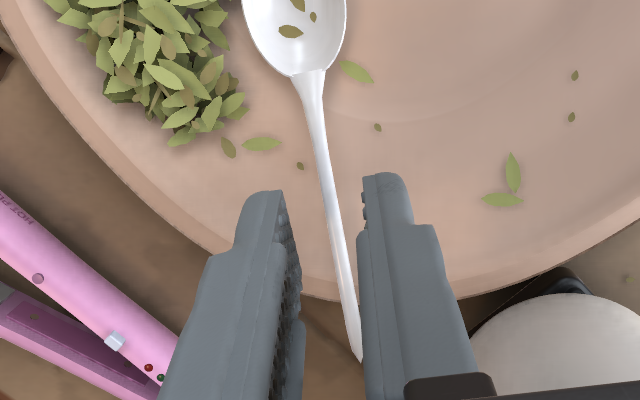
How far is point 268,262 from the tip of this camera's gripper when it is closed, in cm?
3.9

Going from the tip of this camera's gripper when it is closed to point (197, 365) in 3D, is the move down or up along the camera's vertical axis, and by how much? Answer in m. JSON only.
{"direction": "down", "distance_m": 0.020}

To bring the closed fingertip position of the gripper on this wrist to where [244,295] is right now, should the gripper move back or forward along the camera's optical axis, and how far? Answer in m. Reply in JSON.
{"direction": "back", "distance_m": 0.046}

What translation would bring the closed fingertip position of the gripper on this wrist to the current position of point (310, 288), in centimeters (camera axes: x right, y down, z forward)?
(-0.6, 2.4, 4.0)

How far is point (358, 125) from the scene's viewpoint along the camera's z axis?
19.1cm

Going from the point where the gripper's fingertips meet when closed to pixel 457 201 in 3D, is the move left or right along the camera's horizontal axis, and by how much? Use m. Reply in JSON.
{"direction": "right", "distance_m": 0.045}

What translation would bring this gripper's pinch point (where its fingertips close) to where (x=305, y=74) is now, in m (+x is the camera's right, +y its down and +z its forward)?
(-0.008, -0.048, 0.026)

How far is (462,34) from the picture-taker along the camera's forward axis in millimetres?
182

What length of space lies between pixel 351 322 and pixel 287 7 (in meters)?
0.107

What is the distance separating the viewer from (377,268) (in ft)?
0.353

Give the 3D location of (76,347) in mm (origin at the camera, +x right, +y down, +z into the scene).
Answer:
(-93, 56, 213)

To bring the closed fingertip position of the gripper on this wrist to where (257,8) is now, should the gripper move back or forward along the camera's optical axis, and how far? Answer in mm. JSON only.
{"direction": "forward", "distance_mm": 25}

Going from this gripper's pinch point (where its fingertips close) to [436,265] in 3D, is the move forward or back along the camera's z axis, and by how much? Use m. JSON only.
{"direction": "back", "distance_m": 0.049}

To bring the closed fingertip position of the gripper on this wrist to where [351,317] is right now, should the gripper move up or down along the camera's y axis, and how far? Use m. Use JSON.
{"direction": "down", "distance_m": 0.033}

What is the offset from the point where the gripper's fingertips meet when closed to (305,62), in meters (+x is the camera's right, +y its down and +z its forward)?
(-0.008, -0.052, 0.029)

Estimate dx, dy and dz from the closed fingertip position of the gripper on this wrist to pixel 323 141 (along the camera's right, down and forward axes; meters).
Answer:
(-0.002, -0.026, 0.027)

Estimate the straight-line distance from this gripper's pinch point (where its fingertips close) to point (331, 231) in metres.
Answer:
0.032

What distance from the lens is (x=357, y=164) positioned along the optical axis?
7.62 inches
